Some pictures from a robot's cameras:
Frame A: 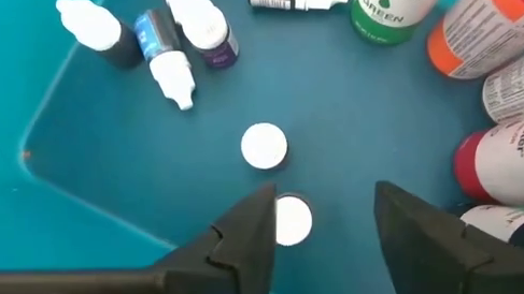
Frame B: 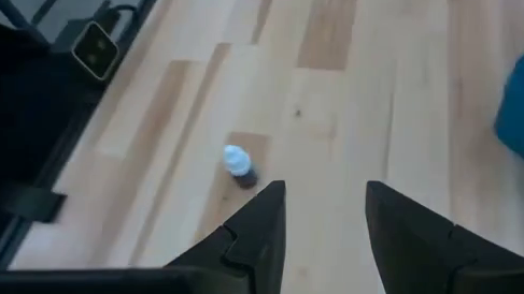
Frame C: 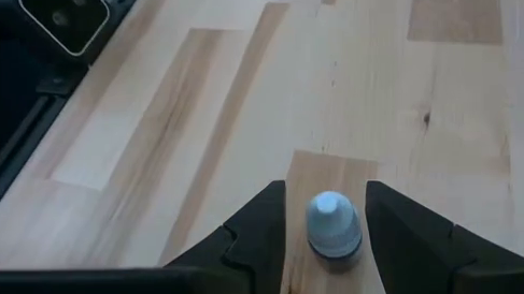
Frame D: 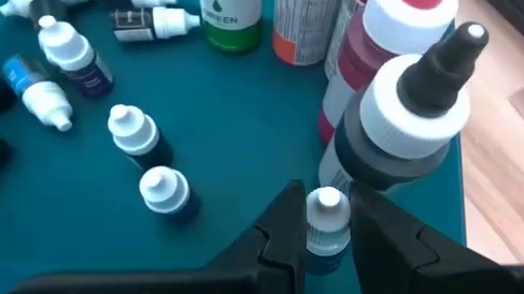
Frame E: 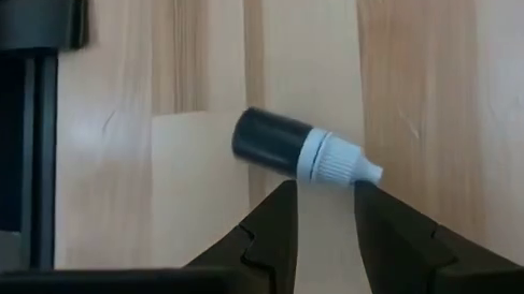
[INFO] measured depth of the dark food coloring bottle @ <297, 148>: 0.108 m.
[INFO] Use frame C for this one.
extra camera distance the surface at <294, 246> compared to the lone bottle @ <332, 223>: 0.042 m.
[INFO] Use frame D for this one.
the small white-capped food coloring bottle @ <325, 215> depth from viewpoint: 0.098 m.
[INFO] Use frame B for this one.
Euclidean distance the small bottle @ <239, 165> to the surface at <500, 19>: 0.276 m.
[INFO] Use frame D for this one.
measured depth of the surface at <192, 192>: 0.168 m.
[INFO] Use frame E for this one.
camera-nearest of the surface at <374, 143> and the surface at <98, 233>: The surface at <374, 143>.
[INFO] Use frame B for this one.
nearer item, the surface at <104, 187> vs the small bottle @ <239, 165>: The small bottle @ <239, 165>.
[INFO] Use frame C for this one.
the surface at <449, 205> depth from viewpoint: 0.133 m.
